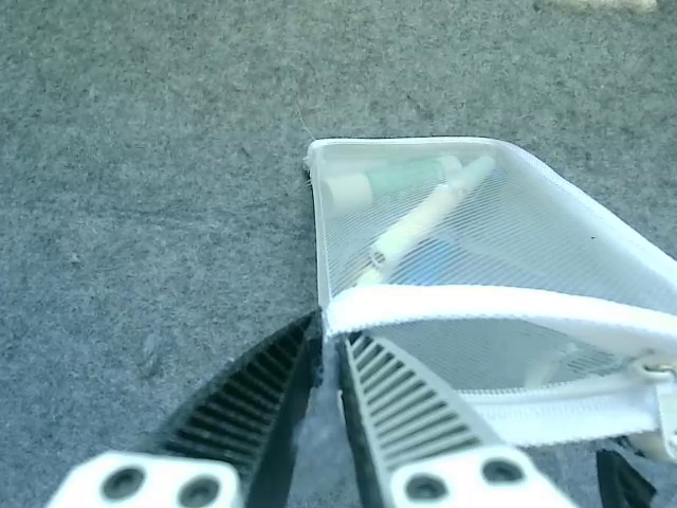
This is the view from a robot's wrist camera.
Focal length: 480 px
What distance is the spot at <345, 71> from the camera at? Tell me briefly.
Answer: The spot at <345, 71> is at a depth of 31.6 centimeters.
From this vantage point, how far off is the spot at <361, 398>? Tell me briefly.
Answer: The z-distance from the camera to the spot at <361, 398> is 9.9 centimeters.
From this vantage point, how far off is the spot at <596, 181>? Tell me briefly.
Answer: From where the picture was taken, the spot at <596, 181> is about 30.2 centimeters away.
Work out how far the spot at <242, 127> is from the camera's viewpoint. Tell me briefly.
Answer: The estimated depth of the spot at <242, 127> from the camera is 31.1 centimeters.
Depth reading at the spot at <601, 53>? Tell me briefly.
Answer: The estimated depth of the spot at <601, 53> from the camera is 31.5 centimeters.
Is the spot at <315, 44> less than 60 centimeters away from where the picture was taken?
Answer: yes
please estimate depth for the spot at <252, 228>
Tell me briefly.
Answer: From the lens, the spot at <252, 228> is about 30.1 centimeters away.
